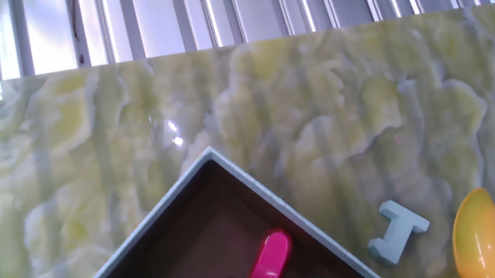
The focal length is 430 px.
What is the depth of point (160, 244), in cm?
29.0
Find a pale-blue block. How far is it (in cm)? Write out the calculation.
Position in the image: (398, 232)
Opposite edges: (380, 258), (408, 209)
Size in the image = sqrt((408 - 380)^2 + (258 - 209)^2) = 56 px
Physical size ≈ 4.2 cm
Distance from the camera = focal length * physical size / size in the image = 430 * 4.2 / 56 = 32.2 cm
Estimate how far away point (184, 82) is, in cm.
32.5
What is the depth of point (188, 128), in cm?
31.6
